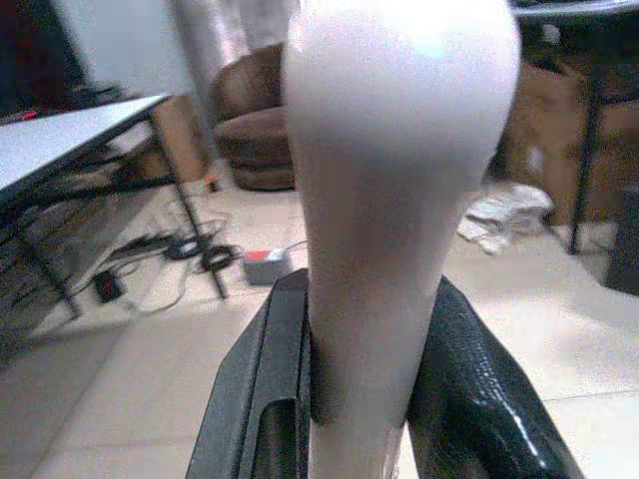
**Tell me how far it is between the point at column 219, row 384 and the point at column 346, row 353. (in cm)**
2.2 centimetres.

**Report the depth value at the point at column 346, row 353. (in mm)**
65 millimetres.

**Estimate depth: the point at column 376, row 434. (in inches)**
3.2 inches.

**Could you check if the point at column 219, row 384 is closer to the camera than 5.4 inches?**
Yes.

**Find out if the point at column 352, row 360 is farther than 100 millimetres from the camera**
No.

